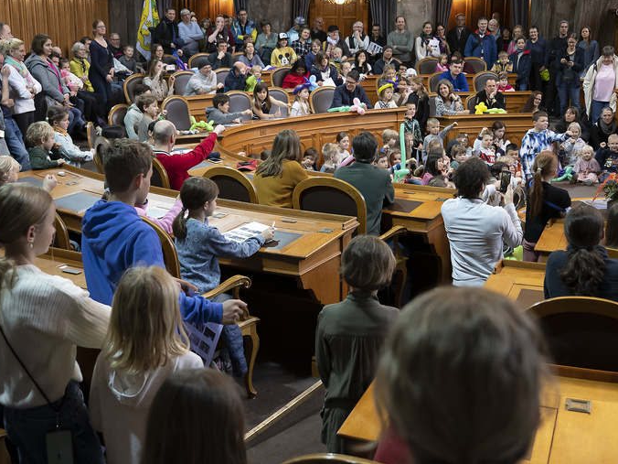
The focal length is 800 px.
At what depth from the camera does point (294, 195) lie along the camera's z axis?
5.49 meters

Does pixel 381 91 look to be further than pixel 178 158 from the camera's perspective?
Yes

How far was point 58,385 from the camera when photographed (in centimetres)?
231

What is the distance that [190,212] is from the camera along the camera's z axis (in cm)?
388

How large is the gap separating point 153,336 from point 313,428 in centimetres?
191

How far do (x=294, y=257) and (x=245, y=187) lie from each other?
1440 millimetres

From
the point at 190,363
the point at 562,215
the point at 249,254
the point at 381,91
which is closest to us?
the point at 190,363

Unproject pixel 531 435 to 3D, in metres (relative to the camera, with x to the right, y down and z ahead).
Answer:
(0.27, 0.25, 0.96)

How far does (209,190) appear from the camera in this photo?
12.6ft

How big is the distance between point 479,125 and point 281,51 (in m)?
4.51

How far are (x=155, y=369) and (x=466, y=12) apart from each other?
1867 cm

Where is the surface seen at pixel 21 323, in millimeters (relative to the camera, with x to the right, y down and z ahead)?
(-790, 252, 2228)

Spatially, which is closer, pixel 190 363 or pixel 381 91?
pixel 190 363

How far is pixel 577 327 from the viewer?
2.88m

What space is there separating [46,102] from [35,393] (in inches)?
314

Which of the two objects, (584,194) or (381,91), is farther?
(381,91)

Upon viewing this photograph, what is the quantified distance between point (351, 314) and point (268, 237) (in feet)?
5.35

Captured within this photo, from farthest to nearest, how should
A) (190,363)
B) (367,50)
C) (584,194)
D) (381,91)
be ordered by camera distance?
(367,50) > (381,91) > (584,194) > (190,363)

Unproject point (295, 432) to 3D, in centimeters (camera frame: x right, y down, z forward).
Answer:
(-6, 97, 386)

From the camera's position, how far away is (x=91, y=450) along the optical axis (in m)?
2.38

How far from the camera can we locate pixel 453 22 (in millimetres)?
18818

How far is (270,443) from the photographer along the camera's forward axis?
3758 millimetres

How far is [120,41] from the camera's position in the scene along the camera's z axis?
52.0 ft
